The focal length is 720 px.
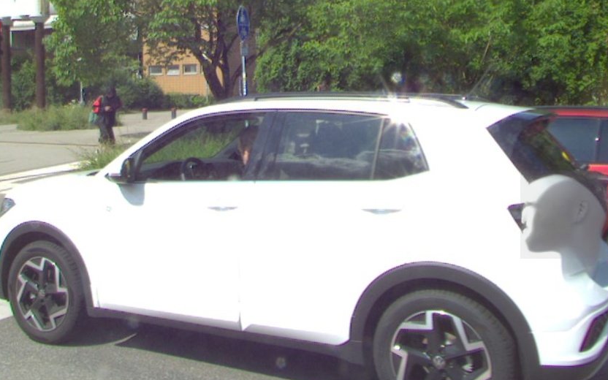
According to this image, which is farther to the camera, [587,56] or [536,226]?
[587,56]

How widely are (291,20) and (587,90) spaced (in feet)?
35.8

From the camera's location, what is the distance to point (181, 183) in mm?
4166

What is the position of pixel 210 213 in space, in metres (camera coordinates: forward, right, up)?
(3.99, -0.53, -0.12)

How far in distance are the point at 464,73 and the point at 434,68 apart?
6.39 feet

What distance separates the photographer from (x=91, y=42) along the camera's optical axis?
2115 cm

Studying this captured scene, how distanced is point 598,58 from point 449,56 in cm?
666

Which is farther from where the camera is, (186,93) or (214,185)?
(186,93)

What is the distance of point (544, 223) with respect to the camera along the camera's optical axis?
3390mm

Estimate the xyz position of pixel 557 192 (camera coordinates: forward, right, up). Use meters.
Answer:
(3.51, 1.16, 0.00)

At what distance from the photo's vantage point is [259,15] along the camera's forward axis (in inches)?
820

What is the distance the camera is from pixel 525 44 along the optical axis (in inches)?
856

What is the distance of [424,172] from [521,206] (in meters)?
0.45

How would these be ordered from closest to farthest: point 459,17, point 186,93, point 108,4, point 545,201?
point 545,201, point 108,4, point 459,17, point 186,93

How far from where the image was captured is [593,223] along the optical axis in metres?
3.50

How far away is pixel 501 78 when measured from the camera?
2548 cm

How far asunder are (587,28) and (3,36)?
19861 mm

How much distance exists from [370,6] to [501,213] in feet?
48.2

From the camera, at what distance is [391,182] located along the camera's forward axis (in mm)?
3654

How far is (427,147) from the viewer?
12.0ft

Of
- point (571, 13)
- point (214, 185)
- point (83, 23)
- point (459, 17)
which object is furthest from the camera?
point (571, 13)

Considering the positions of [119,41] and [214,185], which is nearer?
[214,185]

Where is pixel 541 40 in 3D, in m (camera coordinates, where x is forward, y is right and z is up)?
(20.79, 6.55, 4.05)
